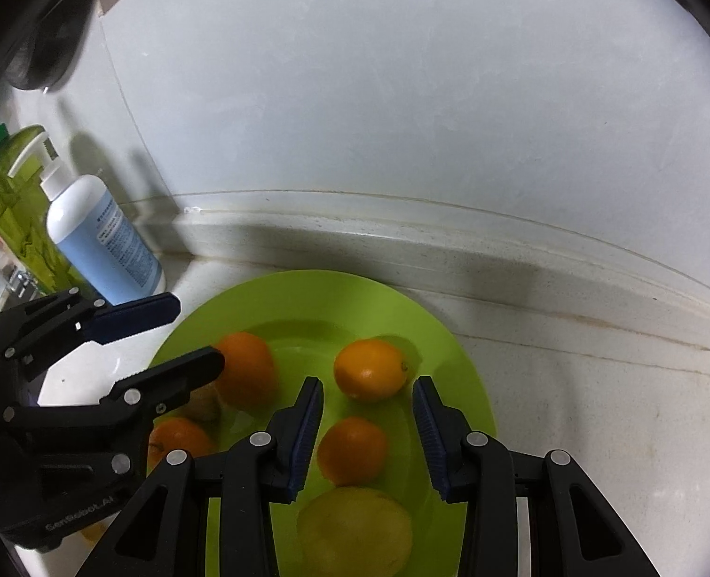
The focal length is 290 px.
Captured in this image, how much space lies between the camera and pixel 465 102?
104 millimetres

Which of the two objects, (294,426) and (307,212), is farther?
(307,212)

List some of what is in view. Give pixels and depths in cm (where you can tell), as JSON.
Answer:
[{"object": "yellow fruit", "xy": [354, 538], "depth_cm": 7.5}, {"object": "green bottle", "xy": [16, 190]}, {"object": "green plate", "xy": [288, 293], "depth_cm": 18.5}, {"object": "raised ledge", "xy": [458, 246], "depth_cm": 16.0}]

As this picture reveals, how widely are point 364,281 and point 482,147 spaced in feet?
0.34

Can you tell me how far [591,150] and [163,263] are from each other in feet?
1.15

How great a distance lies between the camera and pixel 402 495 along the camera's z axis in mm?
115

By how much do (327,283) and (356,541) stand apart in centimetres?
14.4

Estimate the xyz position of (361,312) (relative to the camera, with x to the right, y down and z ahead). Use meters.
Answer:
(0.004, 0.014, 0.172)

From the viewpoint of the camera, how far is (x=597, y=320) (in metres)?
0.16

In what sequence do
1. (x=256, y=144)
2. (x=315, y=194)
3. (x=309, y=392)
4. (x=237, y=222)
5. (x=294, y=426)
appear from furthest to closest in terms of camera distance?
1. (x=237, y=222)
2. (x=315, y=194)
3. (x=256, y=144)
4. (x=309, y=392)
5. (x=294, y=426)

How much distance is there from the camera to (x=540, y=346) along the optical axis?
0.16 meters

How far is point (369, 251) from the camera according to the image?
184 mm

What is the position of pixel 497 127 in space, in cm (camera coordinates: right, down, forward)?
(6.5, -7.6, 10.8)

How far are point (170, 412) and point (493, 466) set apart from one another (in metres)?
0.16

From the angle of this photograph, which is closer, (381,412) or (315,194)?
(381,412)

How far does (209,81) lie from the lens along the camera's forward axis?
11.9 centimetres

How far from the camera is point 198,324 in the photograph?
0.579 ft

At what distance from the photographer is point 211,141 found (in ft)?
0.51
